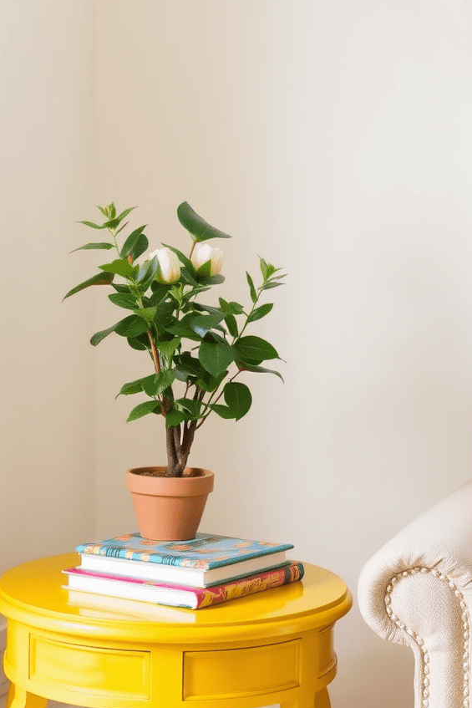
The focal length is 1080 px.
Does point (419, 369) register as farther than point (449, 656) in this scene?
Yes

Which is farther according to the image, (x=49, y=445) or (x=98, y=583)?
(x=49, y=445)

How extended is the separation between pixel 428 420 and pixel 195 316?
0.63 meters

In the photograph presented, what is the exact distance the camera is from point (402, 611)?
50.9 inches

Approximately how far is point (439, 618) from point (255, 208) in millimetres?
1036

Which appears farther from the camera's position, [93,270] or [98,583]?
[93,270]

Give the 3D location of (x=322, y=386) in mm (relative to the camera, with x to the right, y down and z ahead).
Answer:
(165, 62, 2061)

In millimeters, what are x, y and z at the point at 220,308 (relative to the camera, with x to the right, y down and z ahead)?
(-23, -70, 1672)

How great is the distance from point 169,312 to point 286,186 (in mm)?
595

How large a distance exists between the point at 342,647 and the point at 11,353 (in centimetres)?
83

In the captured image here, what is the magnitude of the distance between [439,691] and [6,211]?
108 cm

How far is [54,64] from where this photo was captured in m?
2.04

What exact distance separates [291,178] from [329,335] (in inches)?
12.2

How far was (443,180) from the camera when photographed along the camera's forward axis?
199cm

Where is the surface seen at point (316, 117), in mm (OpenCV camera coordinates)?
(152, -446, 2060)

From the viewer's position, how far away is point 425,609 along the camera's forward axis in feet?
4.21

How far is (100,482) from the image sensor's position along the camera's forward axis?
86.7 inches

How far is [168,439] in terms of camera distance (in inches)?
64.0

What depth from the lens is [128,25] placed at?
85.7 inches

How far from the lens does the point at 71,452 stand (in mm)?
2104

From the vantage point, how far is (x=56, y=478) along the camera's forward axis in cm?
205
